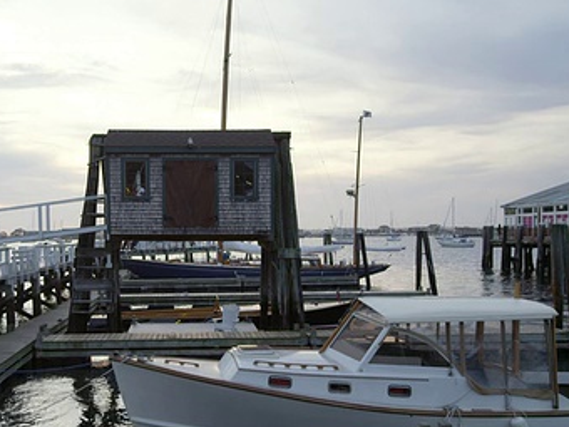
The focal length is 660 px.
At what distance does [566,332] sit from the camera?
15.5m

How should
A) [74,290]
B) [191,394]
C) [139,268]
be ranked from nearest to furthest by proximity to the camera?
[191,394] → [74,290] → [139,268]

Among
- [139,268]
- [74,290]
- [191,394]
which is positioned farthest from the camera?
[139,268]

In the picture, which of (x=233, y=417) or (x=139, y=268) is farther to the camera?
(x=139, y=268)

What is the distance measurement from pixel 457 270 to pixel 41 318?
5857 cm

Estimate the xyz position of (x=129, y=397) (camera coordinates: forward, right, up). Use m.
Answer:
(9.73, -2.36, -2.81)

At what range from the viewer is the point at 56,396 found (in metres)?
14.1

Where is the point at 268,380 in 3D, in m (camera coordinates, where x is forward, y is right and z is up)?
(9.55, -0.24, -2.44)

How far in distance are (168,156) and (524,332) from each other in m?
10.2

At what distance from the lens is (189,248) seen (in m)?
57.8

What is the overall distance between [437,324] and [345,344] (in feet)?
4.84

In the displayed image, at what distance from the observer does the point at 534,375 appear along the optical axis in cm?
997

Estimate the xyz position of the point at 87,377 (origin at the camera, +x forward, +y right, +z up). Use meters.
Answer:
(15.77, -4.89, -4.08)

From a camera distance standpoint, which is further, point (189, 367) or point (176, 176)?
point (176, 176)

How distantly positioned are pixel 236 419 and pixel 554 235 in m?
11.9

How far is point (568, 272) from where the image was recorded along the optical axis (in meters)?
18.1

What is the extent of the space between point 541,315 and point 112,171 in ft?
36.2

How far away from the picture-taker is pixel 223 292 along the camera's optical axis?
2769 centimetres

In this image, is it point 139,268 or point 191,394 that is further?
point 139,268

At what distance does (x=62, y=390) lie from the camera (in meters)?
14.5

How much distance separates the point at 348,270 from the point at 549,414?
77.2ft

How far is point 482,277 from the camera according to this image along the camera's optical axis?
5958cm

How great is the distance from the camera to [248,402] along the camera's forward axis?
30.6 ft
